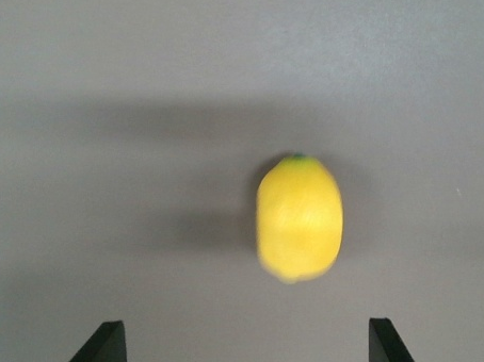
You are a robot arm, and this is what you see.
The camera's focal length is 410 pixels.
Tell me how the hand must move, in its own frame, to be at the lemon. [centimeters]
Right: 2.8 centimetres, up: 3.4 centimetres and forward: 11.2 centimetres.
